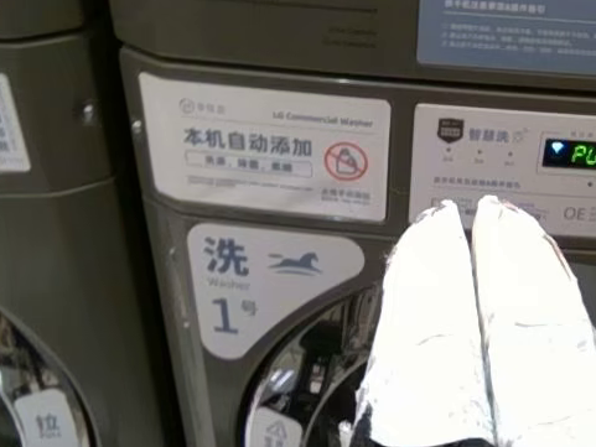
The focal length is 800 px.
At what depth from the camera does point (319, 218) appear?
25.46 inches

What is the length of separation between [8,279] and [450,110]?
432 millimetres

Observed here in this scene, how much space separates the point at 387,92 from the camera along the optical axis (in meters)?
0.576

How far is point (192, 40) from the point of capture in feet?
1.927

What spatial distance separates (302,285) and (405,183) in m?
0.135

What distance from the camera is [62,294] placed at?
2.533 feet

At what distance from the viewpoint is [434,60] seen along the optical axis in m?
0.555

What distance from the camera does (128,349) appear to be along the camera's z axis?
82.7 cm

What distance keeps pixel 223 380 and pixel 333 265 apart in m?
0.182

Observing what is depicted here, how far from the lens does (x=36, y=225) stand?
730 mm

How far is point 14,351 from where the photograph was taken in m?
0.816

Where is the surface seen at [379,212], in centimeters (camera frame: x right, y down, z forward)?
(6.6, -0.9, 63.2)

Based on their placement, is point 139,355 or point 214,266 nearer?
point 214,266

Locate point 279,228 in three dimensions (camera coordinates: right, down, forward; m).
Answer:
(-0.012, 0.004, 0.659)

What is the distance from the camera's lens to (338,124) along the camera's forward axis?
0.598 m

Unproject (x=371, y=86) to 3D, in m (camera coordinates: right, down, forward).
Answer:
(0.054, -0.097, 0.576)

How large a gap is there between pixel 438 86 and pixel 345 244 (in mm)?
156

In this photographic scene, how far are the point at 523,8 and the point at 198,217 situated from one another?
30.4 cm

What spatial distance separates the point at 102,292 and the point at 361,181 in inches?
11.56
